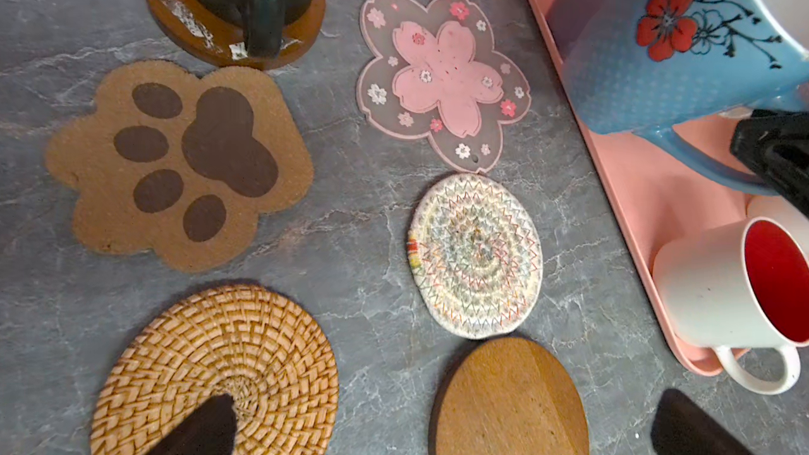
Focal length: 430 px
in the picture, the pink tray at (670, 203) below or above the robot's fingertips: above
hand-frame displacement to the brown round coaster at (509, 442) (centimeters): right 4.1, then down 16.3, then forward 10.0
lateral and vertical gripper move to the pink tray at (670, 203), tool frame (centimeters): right 21.7, then down 11.7
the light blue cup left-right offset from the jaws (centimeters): right 10.2
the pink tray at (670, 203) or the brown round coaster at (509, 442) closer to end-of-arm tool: brown round coaster
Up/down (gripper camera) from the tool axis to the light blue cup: up
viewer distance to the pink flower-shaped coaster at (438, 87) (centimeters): 33.4
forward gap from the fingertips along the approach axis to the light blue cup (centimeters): 9.5
